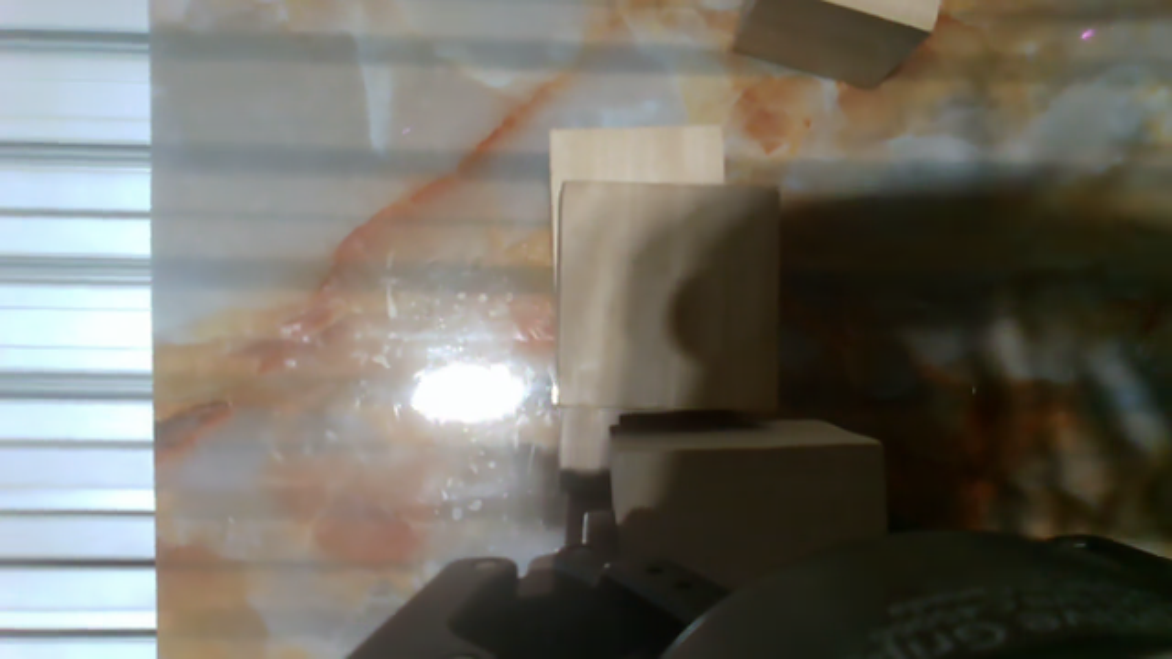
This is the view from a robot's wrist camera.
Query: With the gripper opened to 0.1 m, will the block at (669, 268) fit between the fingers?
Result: Yep
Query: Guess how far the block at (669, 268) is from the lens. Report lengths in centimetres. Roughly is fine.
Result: Roughly 22 cm
